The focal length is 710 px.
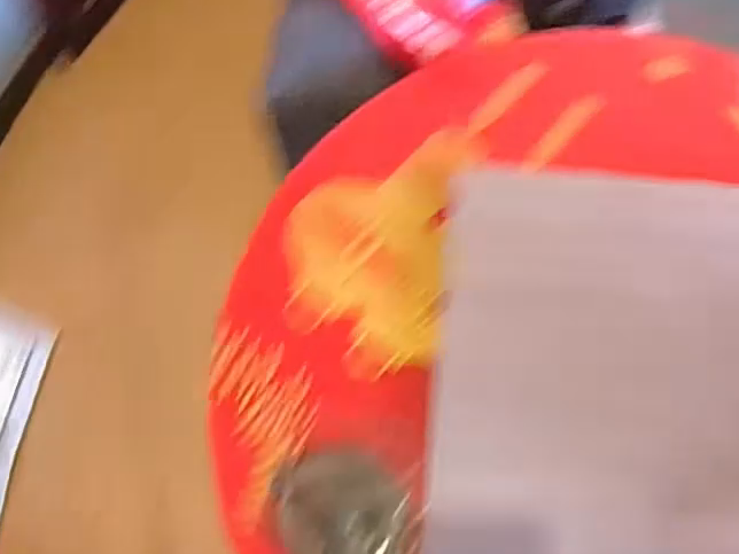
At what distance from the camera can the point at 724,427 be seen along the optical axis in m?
0.621

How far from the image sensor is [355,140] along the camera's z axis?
2.704ft

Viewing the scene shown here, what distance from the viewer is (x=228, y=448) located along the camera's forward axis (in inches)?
27.73

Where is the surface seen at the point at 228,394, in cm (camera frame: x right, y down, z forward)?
(-15.0, 12.3, 72.5)

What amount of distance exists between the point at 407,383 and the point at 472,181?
235 mm

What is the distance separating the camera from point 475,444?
2.157 feet

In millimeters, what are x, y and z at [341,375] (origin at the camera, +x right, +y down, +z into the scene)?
(-30, 101, 723)

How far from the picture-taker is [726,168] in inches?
28.46

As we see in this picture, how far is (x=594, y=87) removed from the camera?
0.812m

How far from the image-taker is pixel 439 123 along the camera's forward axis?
818 mm

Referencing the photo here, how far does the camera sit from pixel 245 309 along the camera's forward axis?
768mm

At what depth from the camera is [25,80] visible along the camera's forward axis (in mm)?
1539

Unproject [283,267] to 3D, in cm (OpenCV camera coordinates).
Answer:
(-9.6, -0.9, 78.2)
